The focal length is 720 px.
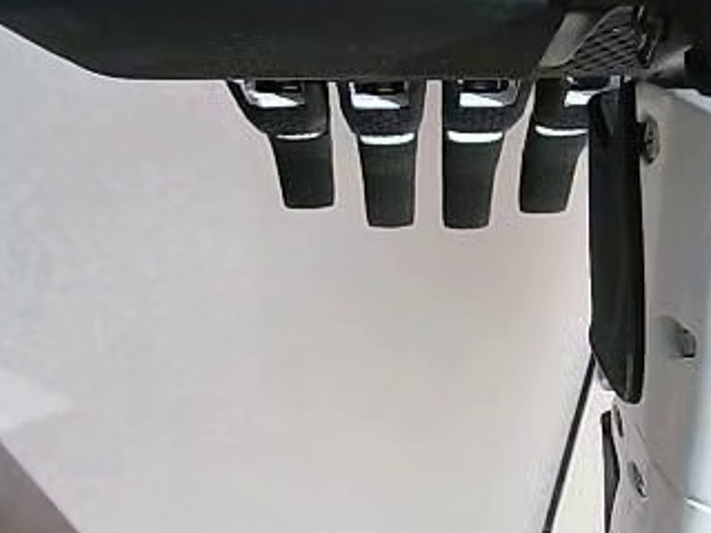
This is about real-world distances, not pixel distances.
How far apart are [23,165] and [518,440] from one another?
3.548 ft

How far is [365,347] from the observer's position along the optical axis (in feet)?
3.482

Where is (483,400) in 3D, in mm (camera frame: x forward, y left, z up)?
(1323, -238, -252)

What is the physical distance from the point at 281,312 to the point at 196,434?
177mm

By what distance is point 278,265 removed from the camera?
92.3 cm

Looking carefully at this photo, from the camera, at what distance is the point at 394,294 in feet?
3.581

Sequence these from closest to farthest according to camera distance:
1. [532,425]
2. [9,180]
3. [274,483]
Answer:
[9,180] < [274,483] < [532,425]

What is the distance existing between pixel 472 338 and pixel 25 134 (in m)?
0.799

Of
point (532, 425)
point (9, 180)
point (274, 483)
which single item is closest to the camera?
point (9, 180)

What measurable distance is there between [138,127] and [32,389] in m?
0.275

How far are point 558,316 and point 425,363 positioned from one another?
0.443 meters

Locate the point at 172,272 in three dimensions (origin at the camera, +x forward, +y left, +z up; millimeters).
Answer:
(815, 198, -7)

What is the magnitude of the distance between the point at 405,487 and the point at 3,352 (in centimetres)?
69.2

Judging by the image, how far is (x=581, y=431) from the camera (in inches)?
60.32

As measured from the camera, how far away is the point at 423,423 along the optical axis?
119.6 centimetres

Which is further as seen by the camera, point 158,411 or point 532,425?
point 532,425

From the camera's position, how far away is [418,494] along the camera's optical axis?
3.991ft

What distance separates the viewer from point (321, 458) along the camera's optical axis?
3.373ft

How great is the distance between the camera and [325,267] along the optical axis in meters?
0.978

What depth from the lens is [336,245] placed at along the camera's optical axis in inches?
38.96

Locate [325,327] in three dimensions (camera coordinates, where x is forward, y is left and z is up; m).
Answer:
(0.993, 0.040, -0.085)

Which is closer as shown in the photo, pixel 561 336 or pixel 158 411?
pixel 158 411
